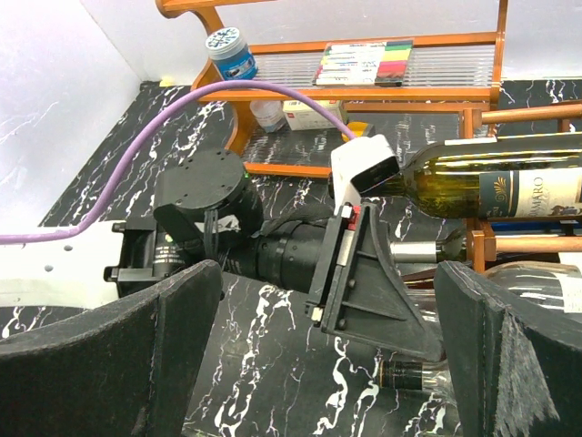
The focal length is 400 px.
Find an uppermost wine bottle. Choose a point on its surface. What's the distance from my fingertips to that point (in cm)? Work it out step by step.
Where the fingertips would meet: at (328, 269), depth: about 14.9 cm
Uppermost wine bottle: at (558, 175), depth: about 32.5 cm
Ahead = object depth - fingertip depth = 32.5 - 14.9 = 17.6 cm
Right of the fingertips: about 18.1 cm
Down from the fingertips: about -5.7 cm
Straight-line distance = sqrt(ahead^2 + right^2 + down^2) = sqrt(17.6^2 + 18.1^2 + (-5.7)^2) = 25.9 cm
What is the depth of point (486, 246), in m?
0.319
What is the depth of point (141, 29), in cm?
91.9
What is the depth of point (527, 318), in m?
0.087
